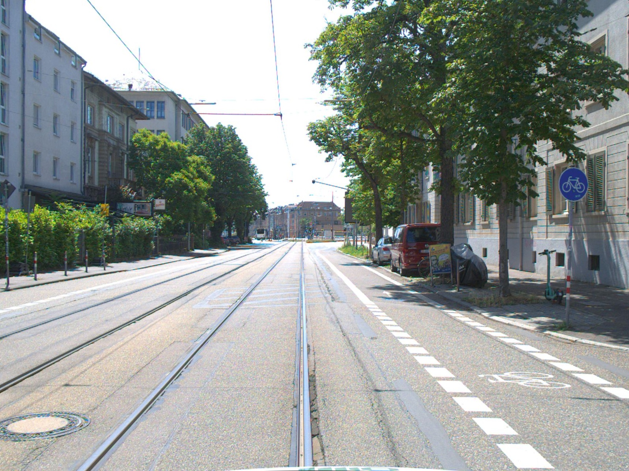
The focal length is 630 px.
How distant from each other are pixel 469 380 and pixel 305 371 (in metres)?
1.87

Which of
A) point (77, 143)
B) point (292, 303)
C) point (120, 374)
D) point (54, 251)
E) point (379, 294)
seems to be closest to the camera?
point (120, 374)

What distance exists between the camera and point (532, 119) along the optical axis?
46.4 ft

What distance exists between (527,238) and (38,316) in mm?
19853

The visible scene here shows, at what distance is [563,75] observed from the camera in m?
13.4

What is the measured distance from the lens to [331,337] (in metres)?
9.74

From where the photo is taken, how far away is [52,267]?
2776 centimetres

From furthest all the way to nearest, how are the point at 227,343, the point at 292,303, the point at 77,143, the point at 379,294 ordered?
the point at 77,143
the point at 379,294
the point at 292,303
the point at 227,343

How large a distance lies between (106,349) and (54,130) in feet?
127

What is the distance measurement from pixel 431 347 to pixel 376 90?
11966 mm

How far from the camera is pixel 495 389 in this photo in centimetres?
649

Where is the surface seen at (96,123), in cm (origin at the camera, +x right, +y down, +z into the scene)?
(-1794, -883, 5209)

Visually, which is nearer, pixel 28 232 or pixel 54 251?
pixel 28 232

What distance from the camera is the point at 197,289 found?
1841 cm

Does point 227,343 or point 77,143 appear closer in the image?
point 227,343

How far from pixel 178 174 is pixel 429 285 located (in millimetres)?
38149

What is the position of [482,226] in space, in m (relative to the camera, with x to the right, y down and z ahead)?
(8.60, -0.44, 32.56)

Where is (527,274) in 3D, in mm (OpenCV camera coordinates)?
(8284, 1452, 24661)

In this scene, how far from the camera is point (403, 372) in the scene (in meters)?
7.27

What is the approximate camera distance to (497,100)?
15100 mm

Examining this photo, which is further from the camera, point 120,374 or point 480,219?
point 480,219

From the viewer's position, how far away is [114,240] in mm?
37470

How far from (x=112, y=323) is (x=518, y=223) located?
2035cm
